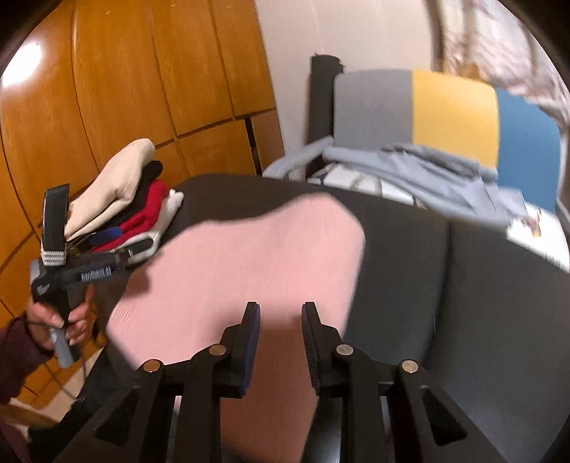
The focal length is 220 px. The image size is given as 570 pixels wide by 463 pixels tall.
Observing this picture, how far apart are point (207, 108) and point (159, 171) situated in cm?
67.3

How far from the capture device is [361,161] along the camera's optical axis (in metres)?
0.725

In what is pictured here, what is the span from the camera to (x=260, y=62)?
3.399 feet

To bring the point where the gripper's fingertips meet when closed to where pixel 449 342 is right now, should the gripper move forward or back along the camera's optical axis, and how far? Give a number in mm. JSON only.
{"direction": "forward", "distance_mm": 39}

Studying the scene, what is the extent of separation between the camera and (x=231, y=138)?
42.77 inches

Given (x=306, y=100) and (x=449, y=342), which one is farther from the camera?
(x=306, y=100)

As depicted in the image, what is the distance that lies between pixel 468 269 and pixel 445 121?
28.03 inches

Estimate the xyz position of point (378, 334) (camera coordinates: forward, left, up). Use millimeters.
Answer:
(203, -104, -92)

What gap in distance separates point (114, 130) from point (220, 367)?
1011 millimetres

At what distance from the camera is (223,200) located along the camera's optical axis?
21.06 inches

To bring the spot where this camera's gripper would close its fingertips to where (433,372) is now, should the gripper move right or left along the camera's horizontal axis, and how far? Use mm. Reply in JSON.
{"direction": "right", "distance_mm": 151}

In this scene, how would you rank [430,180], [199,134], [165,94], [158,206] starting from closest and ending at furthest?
1. [158,206]
2. [430,180]
3. [165,94]
4. [199,134]

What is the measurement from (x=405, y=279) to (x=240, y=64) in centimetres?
138.0

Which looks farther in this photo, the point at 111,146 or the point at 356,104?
the point at 356,104

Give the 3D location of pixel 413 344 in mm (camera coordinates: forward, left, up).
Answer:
(183, -140, -101)

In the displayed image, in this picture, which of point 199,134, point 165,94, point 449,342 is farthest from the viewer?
point 199,134

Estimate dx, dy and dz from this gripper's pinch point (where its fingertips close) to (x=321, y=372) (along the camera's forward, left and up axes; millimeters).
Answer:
(-61, -14, -8)

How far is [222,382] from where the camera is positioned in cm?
6.3

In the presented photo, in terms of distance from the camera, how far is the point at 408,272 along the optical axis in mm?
259

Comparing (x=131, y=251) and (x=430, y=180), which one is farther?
(x=430, y=180)

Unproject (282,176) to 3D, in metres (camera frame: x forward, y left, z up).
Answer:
(0.721, -0.009, 0.244)

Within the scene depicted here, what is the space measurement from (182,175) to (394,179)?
3.004ft

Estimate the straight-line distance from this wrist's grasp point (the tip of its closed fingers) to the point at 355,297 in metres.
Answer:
0.151

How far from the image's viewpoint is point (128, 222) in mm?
358

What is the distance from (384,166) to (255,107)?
91.8 centimetres

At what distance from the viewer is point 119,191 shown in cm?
32.7

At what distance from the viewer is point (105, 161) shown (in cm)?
63.5
